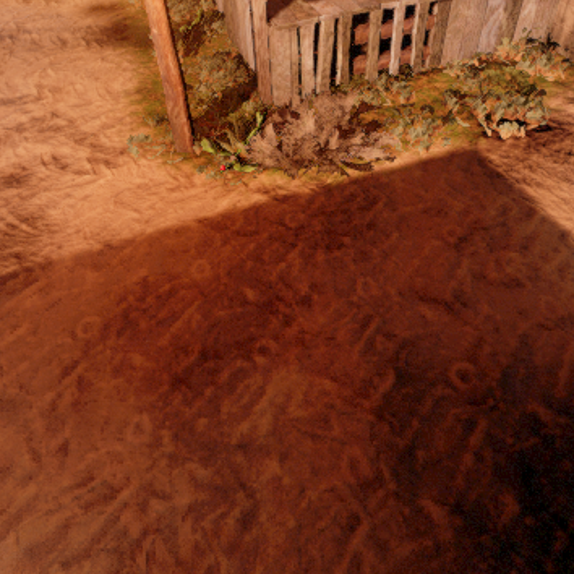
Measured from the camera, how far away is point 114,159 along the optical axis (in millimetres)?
5447

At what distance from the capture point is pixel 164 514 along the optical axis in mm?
3243

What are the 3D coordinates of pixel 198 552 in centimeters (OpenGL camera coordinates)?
(-49, -144, -312)

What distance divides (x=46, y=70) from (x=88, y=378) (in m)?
5.02

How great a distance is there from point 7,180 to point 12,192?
9.5 inches

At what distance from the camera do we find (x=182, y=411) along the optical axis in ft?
11.9

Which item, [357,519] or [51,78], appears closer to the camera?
[357,519]

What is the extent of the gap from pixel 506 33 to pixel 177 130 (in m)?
4.49

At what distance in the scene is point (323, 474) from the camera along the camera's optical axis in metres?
3.36

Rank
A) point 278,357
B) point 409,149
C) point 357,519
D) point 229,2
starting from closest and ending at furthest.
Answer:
point 357,519, point 278,357, point 409,149, point 229,2

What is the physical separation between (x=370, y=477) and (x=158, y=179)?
346cm

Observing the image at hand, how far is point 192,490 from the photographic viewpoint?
10.9ft

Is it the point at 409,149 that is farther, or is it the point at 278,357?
the point at 409,149

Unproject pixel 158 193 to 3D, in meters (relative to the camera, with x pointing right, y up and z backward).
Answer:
(-1.27, 0.94, -5.04)

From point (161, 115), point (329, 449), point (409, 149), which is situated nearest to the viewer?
point (329, 449)

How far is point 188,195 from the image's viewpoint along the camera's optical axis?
501 cm

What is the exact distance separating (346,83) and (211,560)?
5.10 meters

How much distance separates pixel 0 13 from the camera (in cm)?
804

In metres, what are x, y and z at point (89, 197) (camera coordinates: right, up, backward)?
(-1.94, 0.91, -5.05)

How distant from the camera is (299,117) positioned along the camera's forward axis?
5.12 meters

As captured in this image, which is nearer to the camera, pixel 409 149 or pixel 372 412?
pixel 372 412

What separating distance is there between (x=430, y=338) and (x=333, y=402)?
0.90 metres

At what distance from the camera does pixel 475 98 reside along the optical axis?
572cm
